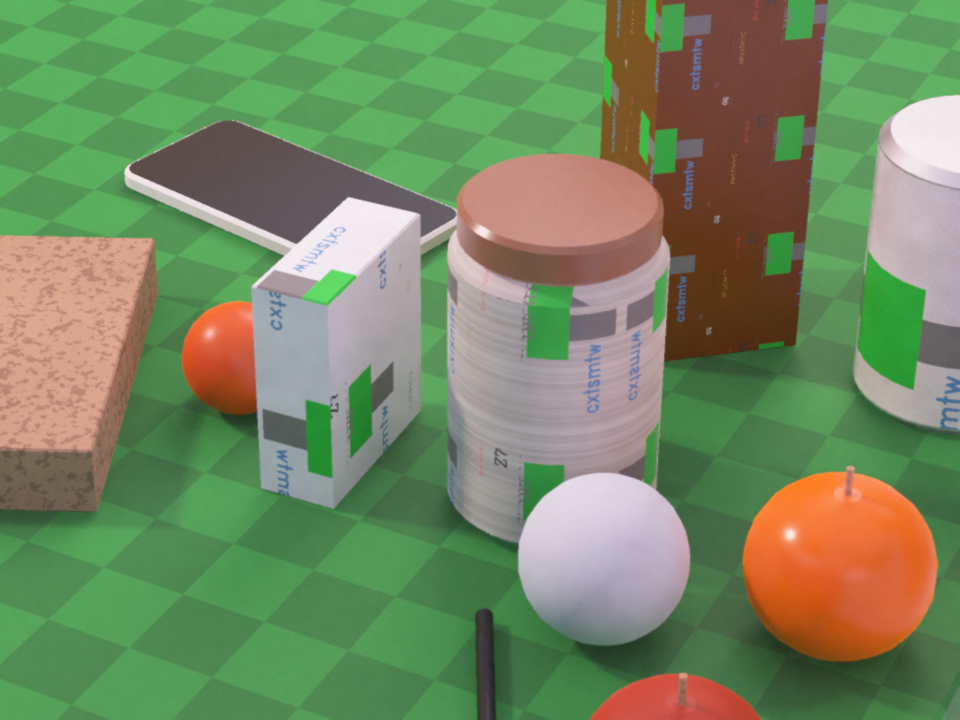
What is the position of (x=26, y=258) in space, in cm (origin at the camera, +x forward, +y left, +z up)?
(94.8, 18.2, 4.1)

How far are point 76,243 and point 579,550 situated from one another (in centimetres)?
30.3

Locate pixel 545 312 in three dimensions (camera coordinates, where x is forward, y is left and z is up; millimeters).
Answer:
(773, -21, 16)

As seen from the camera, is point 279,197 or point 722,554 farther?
point 279,197

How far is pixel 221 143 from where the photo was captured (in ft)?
3.53

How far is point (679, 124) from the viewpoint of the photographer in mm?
881

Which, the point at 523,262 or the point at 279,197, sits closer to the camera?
the point at 523,262

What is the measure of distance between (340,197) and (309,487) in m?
0.22

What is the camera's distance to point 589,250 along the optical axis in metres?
0.77

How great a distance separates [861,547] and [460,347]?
6.01 inches

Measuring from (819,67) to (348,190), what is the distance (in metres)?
0.24

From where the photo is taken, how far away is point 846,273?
1.00 metres

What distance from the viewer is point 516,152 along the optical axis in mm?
1090

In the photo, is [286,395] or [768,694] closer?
[768,694]

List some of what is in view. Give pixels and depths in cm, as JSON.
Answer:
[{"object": "phone", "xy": [270, 187], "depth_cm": 104.1}]

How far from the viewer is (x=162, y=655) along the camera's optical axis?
0.78 metres

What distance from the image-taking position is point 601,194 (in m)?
0.80

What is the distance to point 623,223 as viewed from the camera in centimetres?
77.9
